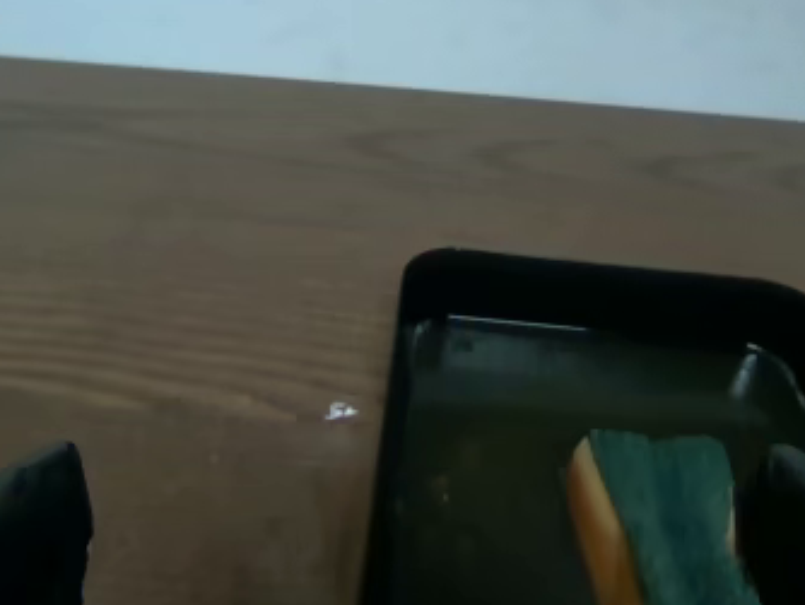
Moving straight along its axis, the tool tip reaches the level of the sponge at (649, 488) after 0.122 metres.
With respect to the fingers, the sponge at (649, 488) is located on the right.
